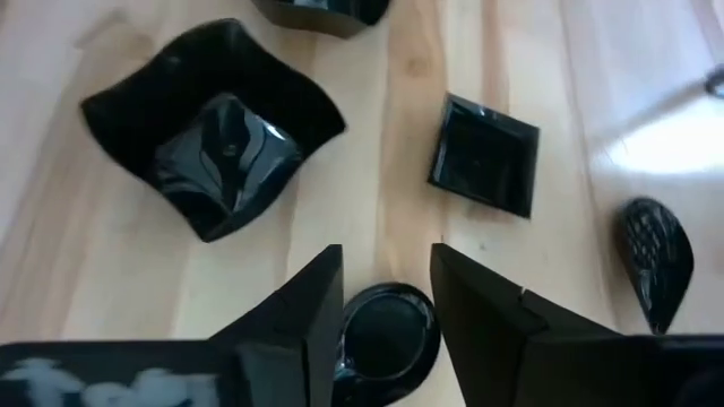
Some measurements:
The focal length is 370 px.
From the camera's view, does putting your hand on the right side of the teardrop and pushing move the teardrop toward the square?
Yes

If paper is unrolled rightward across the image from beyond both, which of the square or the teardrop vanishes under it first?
The square

